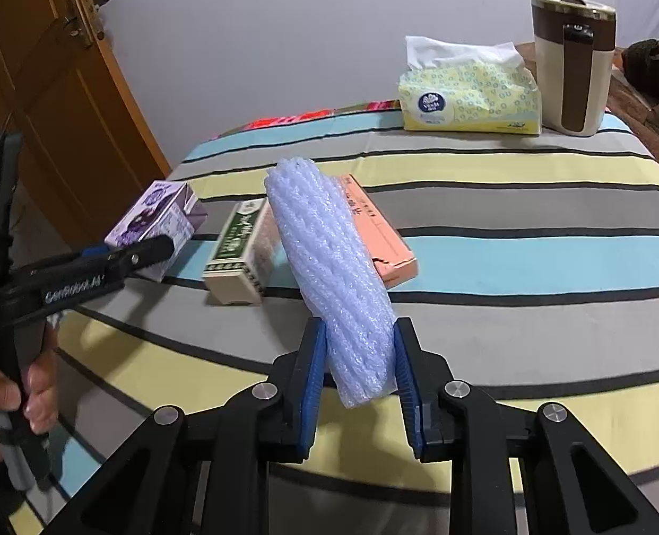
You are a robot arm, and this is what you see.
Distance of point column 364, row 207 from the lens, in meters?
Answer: It's roughly 0.211 meters from the lens.
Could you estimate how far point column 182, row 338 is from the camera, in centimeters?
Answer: Approximately 20.2 centimeters.
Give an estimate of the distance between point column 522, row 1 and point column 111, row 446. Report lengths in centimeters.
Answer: Around 159.3 centimeters.
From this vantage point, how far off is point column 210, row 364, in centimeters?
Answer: Approximately 18.3 centimeters.
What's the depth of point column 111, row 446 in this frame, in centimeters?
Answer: About 15.6 centimeters.
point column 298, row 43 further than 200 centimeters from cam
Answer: no
